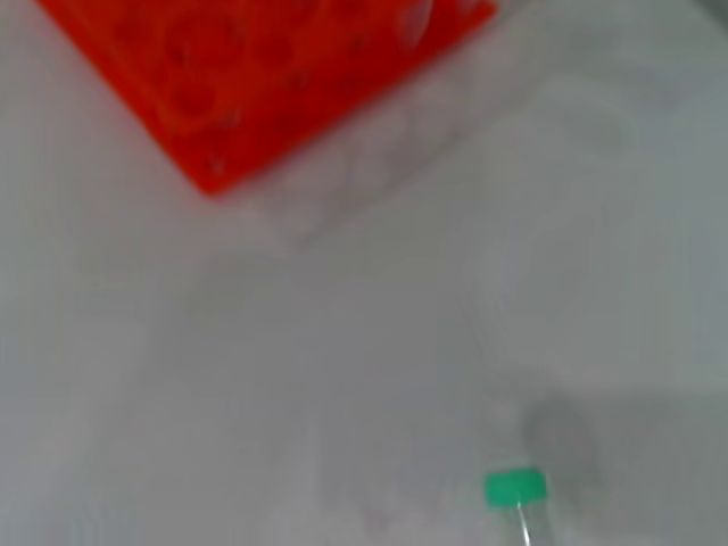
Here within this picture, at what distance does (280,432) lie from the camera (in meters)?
0.26

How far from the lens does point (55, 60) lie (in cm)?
31.3

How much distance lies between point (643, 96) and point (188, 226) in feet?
0.74

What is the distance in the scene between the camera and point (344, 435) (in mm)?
256

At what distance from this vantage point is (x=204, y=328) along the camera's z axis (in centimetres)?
27.0

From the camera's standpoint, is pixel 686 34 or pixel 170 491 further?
pixel 686 34

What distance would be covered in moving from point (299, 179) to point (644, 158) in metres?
0.16

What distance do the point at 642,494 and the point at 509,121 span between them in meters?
0.17

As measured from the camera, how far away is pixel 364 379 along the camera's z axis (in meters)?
0.27

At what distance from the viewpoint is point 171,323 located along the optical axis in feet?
0.88

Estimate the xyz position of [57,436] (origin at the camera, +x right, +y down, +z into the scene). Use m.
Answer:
(-0.113, 0.058, 0.250)

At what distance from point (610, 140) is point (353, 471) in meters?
0.20

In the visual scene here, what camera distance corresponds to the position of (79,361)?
261 mm

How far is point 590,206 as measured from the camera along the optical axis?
0.992 ft

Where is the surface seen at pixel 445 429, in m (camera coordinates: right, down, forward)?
(0.028, 0.058, 0.260)

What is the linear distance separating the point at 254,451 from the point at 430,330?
3.21 inches

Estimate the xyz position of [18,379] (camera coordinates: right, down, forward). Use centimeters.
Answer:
(-13.0, 3.9, 25.6)

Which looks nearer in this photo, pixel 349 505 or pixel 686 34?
pixel 349 505

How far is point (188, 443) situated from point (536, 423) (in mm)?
130

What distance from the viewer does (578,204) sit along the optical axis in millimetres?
302
